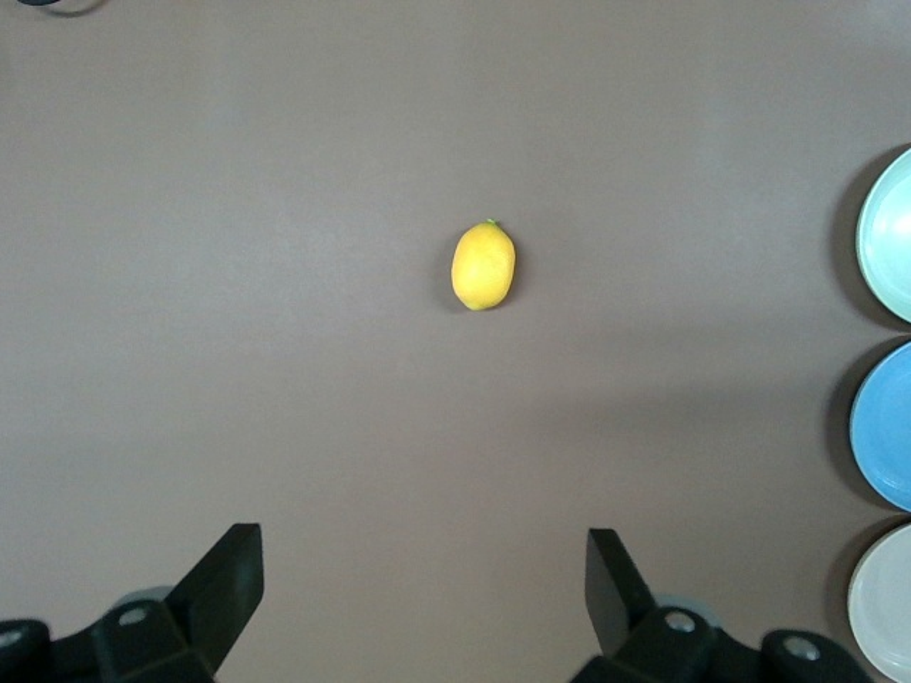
Question: Does the lemon fit in 0.04 metres of space side to side?
(A) No (B) Yes
Answer: A

Question: Please tell me how long the lemon is.
(A) 0.09 metres (B) 0.13 metres
Answer: A

